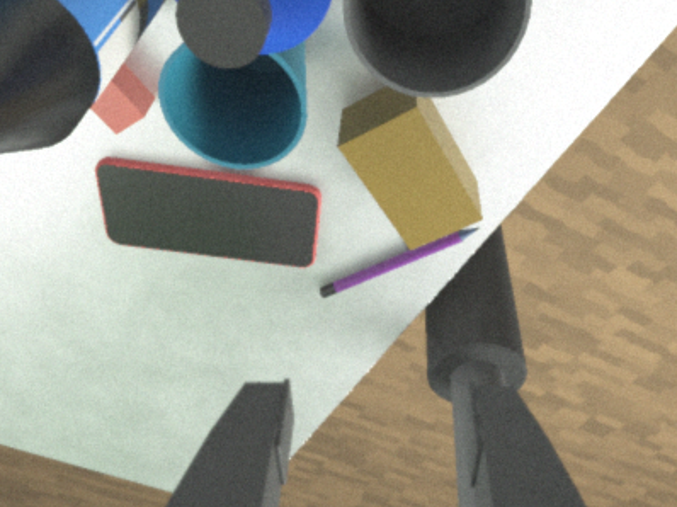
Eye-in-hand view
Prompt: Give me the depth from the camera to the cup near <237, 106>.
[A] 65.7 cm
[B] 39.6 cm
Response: B

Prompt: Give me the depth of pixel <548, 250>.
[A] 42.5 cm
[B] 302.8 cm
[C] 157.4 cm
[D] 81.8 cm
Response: C

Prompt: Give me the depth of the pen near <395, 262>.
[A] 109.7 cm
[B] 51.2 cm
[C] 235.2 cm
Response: B

